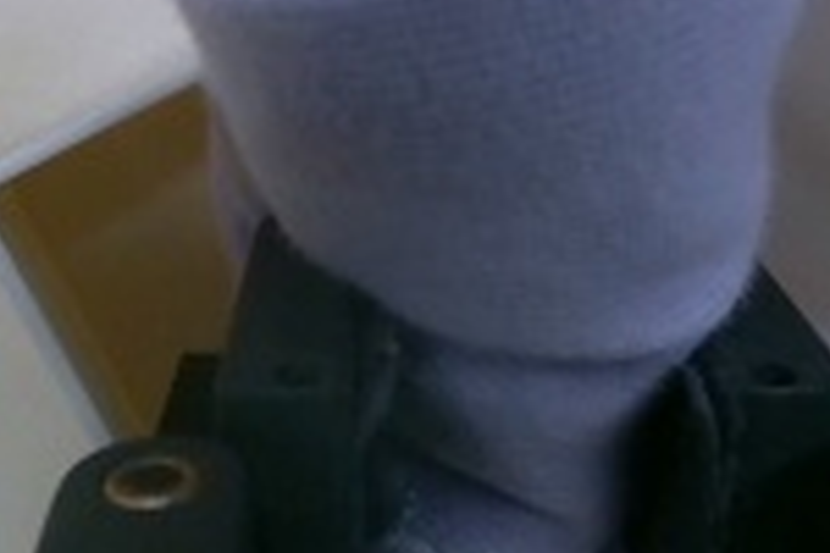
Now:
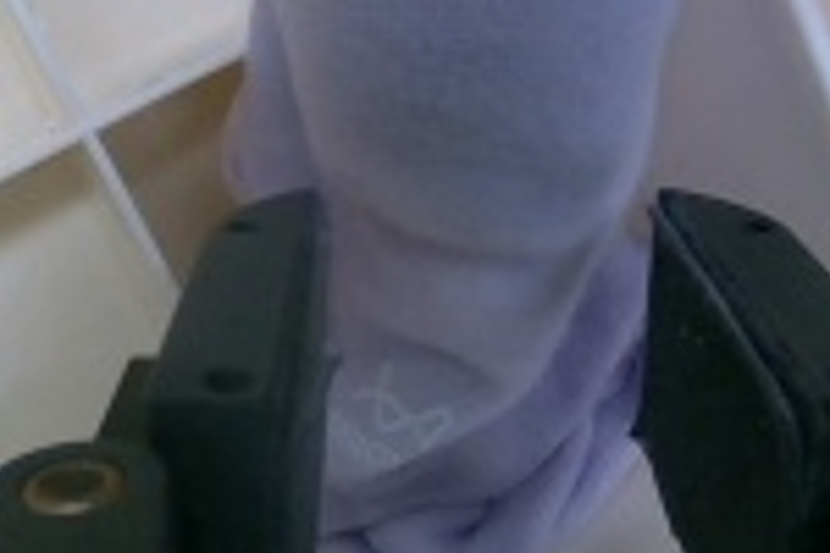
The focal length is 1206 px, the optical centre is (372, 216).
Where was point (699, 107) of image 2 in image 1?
out of view
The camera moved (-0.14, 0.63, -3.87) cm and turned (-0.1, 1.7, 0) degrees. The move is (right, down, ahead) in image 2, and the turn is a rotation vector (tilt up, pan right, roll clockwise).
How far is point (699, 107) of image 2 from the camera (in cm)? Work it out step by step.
In image 1: out of view, so can't triangulate
Depth ≈ 12.4 cm
